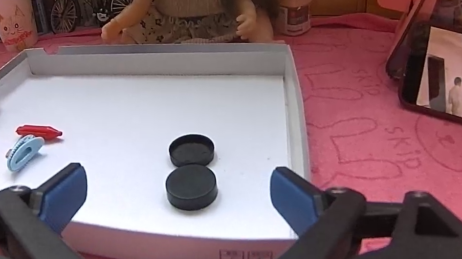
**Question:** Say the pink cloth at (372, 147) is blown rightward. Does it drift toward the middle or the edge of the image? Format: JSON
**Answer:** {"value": "the edge"}

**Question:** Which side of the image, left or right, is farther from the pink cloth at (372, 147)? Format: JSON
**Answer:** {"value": "left"}

